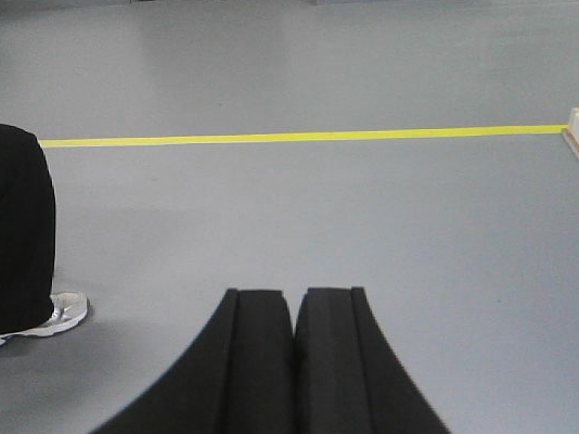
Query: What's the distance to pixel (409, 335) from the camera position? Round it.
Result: 4 feet
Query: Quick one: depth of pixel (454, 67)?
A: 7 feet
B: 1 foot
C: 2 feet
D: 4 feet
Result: A: 7 feet
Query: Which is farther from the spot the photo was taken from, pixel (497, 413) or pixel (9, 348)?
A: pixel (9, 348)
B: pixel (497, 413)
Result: A: pixel (9, 348)
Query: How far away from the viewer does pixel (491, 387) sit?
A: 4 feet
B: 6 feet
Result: A: 4 feet
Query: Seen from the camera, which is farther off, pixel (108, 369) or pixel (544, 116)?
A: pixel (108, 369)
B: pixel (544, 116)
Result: B: pixel (544, 116)
